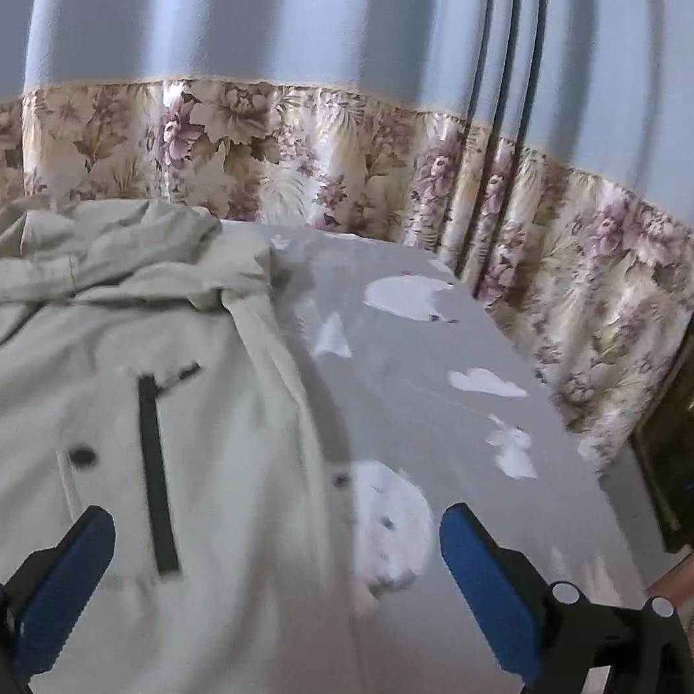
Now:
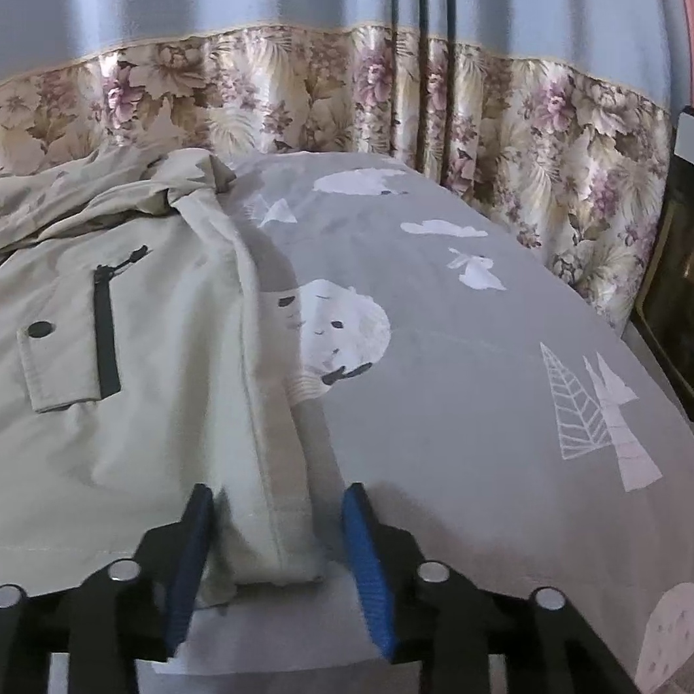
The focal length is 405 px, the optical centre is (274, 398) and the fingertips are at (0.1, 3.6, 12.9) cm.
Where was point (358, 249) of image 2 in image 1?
[409, 411]
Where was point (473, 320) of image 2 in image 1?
[503, 518]
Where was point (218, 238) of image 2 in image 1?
[281, 389]
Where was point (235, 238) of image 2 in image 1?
[300, 396]
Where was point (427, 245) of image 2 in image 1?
[471, 409]
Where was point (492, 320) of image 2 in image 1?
[520, 520]
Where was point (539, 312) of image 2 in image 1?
[561, 509]
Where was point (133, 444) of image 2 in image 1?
[200, 660]
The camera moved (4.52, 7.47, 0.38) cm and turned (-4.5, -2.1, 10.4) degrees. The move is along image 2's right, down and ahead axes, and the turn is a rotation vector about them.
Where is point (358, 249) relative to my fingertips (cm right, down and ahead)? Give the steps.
In image 1: (409, 411)
Lens distortion: too large to triangulate
Depth by eye ≈ 26.7 cm
Right of the camera ≈ 5.9 cm
Down from the camera ≈ -10.5 cm
From the fingertips = (right, down, depth) - fingertips = (5.9, -10.5, 26.7) - (0.1, 3.6, 12.9) = (5.8, -14.1, 13.8) cm
Would the fingertips close on that exact spot? no
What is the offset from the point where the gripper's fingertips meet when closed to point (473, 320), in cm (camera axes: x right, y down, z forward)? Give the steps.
In image 1: (503, 518)
Lens distortion: too large to triangulate
Depth by eye ≈ 20.2 cm
Right of the camera ≈ 11.0 cm
Down from the camera ≈ -4.3 cm
From the fingertips = (right, down, depth) - fingertips = (11.0, -4.3, 20.2) - (0.1, 3.6, 12.9) = (10.9, -7.9, 7.3) cm
Would the fingertips close on that exact spot? no
